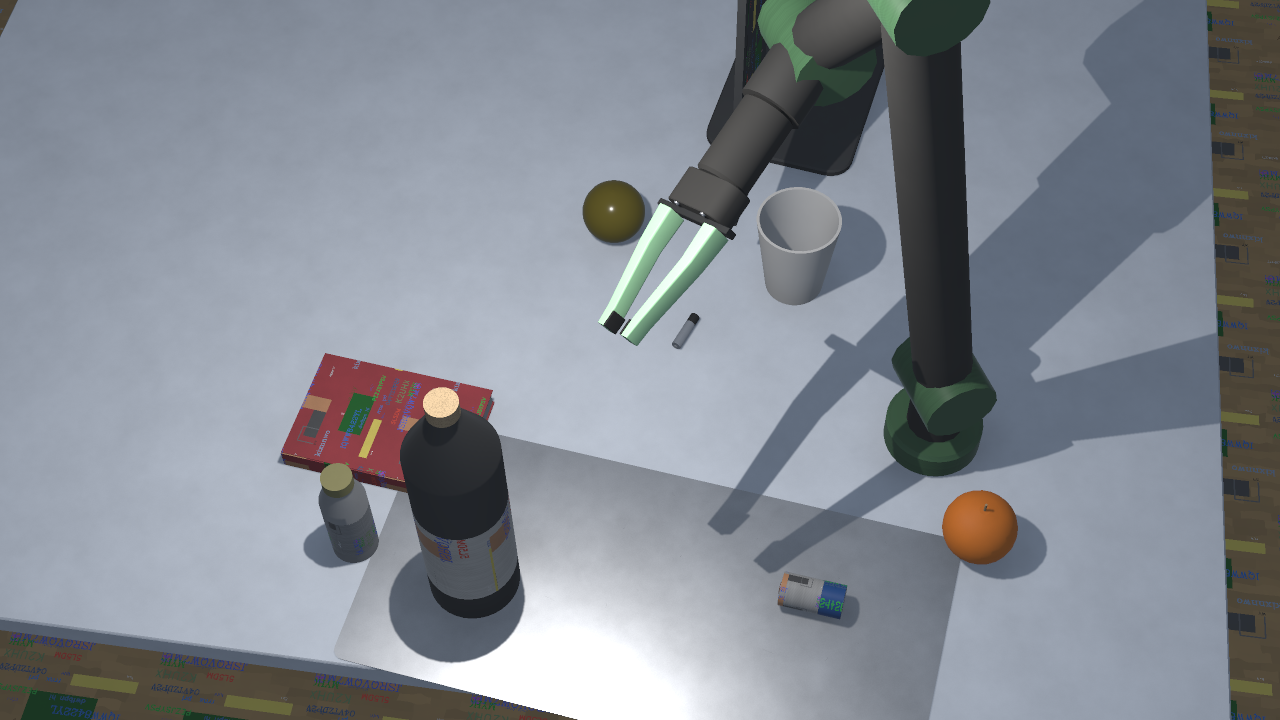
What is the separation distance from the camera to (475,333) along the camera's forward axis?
1.925 metres

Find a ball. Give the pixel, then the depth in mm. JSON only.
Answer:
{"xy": [613, 211], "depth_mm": 1938}

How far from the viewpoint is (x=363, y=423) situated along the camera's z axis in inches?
72.24

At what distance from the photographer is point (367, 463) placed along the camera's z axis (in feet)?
5.932

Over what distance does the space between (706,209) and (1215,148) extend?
1.671 m

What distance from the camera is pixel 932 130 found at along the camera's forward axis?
1.380 meters

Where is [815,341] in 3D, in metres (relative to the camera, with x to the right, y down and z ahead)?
(0.185, -0.020, 1.912)

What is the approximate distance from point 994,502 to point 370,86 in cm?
89.4

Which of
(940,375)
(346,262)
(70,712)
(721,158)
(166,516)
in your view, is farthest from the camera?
(70,712)

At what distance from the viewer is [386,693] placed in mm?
2382

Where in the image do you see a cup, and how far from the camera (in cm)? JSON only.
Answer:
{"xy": [797, 231], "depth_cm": 193.7}

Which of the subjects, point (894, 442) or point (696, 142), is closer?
point (894, 442)

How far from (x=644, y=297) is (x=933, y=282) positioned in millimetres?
461

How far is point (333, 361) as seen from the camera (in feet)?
6.164

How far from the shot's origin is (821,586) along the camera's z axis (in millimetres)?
1712

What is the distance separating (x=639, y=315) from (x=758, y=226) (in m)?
0.421

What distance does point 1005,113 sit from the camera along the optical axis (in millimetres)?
2089

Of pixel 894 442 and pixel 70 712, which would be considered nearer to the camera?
pixel 894 442

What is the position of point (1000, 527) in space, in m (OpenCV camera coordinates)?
(0.340, 0.158, 1.712)
